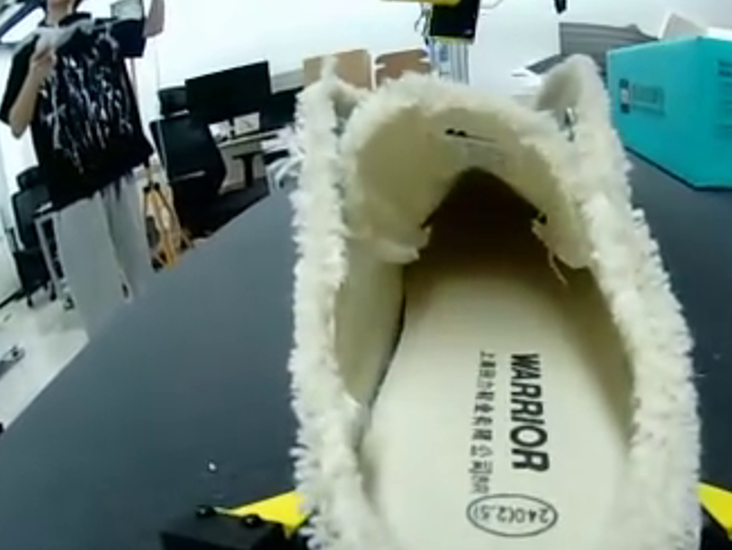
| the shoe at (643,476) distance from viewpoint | 0.056 m |
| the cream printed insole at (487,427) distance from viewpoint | 0.097 m |
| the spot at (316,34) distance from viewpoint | 3.007 m |
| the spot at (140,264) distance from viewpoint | 1.713 m |
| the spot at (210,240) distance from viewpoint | 0.432 m |
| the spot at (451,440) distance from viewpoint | 0.095 m |
